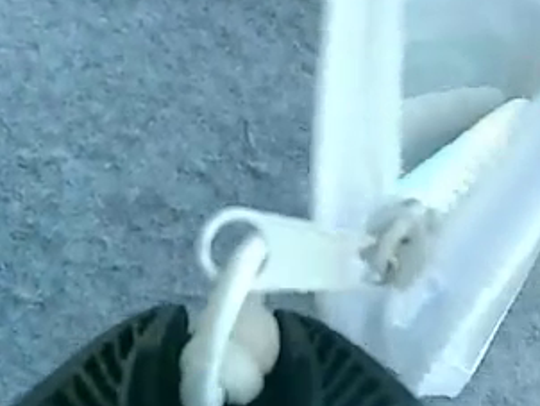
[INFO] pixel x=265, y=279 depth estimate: 12.0 centimetres.
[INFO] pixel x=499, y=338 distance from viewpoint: 30.0 centimetres.
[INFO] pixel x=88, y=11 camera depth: 33.1 centimetres.
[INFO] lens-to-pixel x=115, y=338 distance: 11.8 centimetres.
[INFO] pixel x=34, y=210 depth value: 27.2 centimetres.
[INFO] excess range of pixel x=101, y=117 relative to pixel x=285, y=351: 18.3 centimetres.
